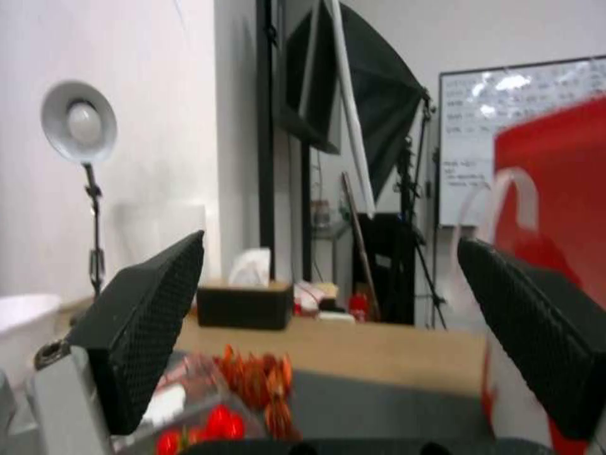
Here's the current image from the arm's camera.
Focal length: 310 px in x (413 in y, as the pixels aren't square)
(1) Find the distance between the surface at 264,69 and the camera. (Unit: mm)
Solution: 930 mm
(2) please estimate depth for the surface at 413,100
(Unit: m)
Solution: 1.365 m
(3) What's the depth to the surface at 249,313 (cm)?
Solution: 75.0 cm
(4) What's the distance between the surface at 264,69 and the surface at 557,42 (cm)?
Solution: 247.7 cm
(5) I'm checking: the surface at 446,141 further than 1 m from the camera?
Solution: yes
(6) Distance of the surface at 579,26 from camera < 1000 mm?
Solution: no
